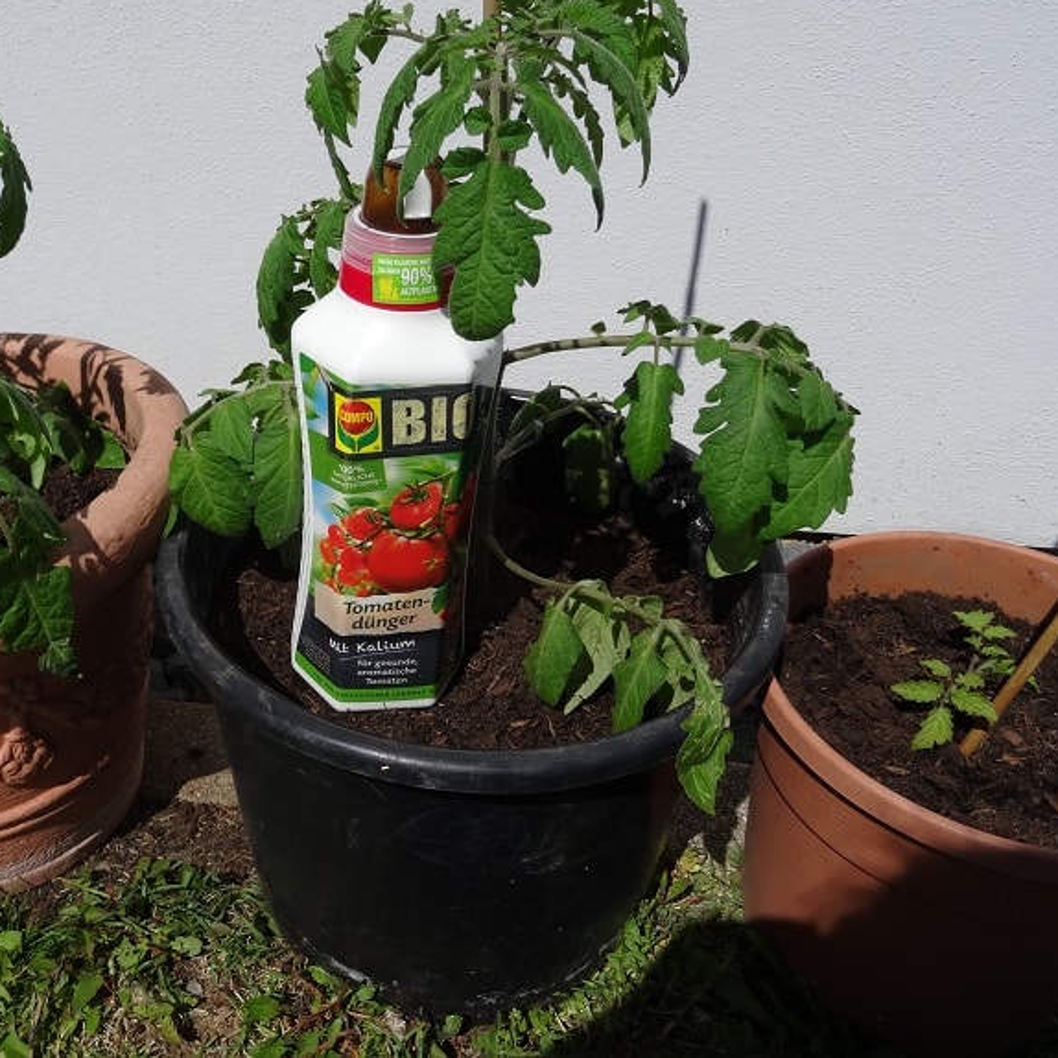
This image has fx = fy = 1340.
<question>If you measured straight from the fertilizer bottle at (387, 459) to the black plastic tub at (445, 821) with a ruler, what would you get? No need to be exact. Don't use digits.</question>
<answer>Seven inches.</answer>
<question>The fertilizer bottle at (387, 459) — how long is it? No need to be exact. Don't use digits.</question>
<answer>Ten inches.</answer>
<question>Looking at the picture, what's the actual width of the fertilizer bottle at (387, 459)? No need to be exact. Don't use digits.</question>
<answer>Three inches.</answer>
